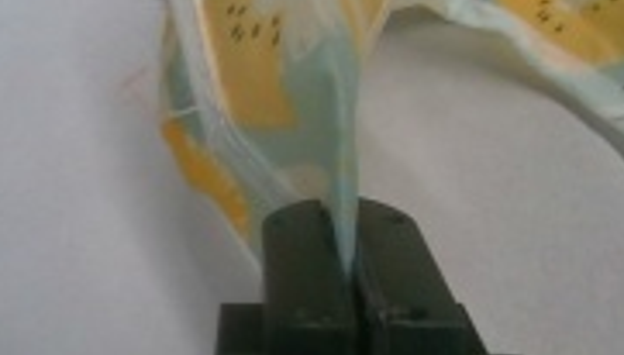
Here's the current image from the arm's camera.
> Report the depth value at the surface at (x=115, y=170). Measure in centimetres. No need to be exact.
approximately 20 centimetres
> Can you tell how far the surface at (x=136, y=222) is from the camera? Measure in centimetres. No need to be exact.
approximately 19 centimetres
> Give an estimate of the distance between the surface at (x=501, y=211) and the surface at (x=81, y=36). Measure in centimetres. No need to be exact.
approximately 14 centimetres
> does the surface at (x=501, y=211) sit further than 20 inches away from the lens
no
